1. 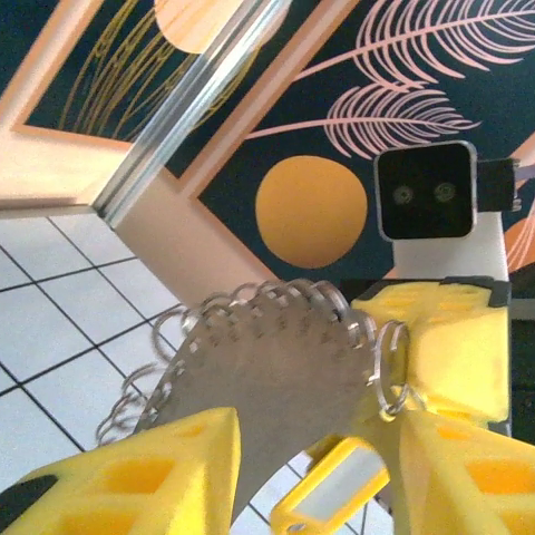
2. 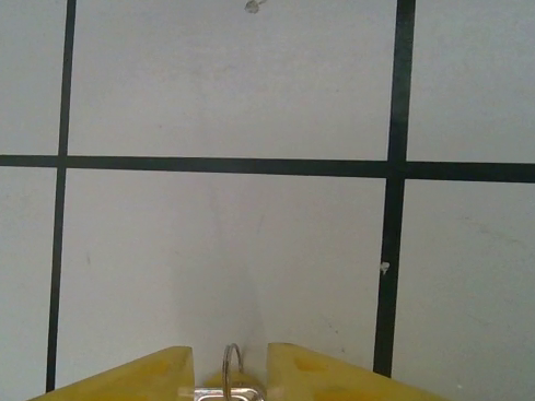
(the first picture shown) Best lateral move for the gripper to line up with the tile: left.
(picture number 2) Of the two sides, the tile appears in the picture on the left.
